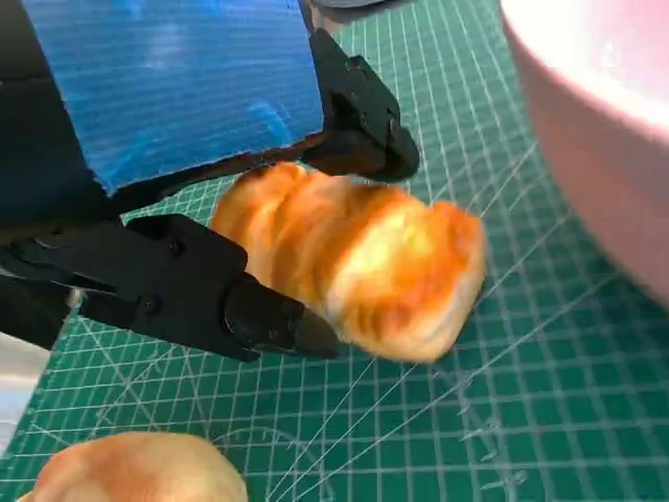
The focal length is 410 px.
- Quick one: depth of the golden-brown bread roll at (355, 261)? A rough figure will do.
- 12 centimetres.
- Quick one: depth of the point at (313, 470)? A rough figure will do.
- 13 centimetres.
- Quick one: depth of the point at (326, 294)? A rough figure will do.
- 13 centimetres.
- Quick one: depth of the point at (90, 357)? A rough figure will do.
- 20 centimetres.
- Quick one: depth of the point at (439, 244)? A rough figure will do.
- 13 centimetres.
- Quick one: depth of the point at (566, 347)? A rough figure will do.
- 13 centimetres.
